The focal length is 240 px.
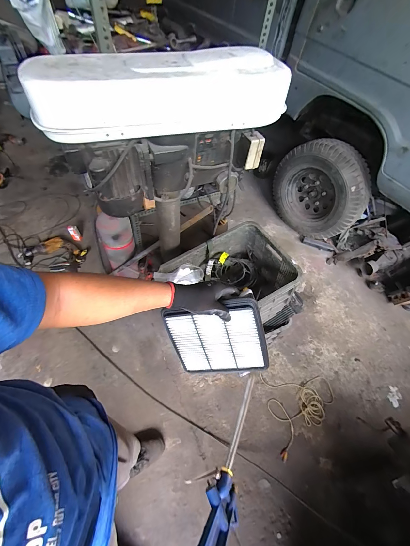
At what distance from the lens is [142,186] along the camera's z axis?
761mm

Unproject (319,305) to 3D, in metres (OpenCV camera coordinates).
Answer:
(0.772, 0.221, 1.605)

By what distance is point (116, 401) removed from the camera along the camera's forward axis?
120.6 centimetres

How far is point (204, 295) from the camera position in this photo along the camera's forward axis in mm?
499

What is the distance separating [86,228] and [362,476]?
7.061 feet

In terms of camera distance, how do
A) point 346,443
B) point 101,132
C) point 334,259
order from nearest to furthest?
point 101,132
point 346,443
point 334,259

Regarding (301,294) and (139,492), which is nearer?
(139,492)

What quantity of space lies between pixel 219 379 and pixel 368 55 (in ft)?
5.772

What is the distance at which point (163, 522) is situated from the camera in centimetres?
98.7

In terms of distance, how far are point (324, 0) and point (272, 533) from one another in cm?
248.1

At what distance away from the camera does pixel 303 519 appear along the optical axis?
3.229 ft

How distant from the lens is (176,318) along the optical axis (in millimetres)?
570

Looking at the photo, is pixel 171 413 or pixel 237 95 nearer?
pixel 237 95

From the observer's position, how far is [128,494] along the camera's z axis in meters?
1.008

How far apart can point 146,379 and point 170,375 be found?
0.412 ft

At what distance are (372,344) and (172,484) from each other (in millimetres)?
1340

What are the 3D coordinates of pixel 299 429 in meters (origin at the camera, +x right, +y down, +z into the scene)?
(0.474, 0.783, 1.191)

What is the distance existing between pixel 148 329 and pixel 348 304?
1.341 m

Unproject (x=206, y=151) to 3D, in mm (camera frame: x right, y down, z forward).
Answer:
(5, -388, 760)

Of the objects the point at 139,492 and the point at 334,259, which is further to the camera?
the point at 334,259

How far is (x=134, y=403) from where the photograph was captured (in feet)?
3.968

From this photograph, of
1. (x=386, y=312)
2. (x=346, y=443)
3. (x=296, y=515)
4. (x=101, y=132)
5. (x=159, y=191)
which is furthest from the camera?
(x=386, y=312)

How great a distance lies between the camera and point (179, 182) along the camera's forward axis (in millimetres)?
807
